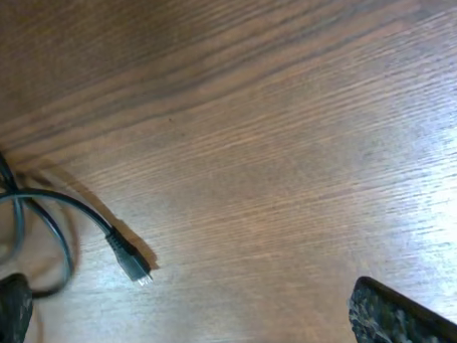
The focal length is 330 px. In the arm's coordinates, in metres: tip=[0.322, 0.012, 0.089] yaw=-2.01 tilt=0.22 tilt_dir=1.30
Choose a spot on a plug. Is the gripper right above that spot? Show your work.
Plug: pixel (131, 264)
Where the gripper would land: (230, 162)
Error right in the image ≈ -0.065 m
Error up in the image ≈ -0.083 m
Image right, in the arm's axes = (cos(yaw), sin(yaw)) = (cos(-2.01), sin(-2.01)) = (-0.425, -0.905)
Image up, in the arm's axes = (-sin(yaw), cos(yaw)) = (0.905, -0.425)
Move = error right * image right + error up * image up = -0.065 * (-0.425, -0.905) + (-0.083) * (0.905, -0.425) = (-0.047, 0.094) m
New position = tip + move = (0.322, 0.012) + (-0.047, 0.094) = (0.275, 0.106) m
Distance to move = sqrt((-0.047)^2 + 0.094^2) = 0.105 m
Lined up (within 0.02 m)? 0.105 >= 0.02, so no
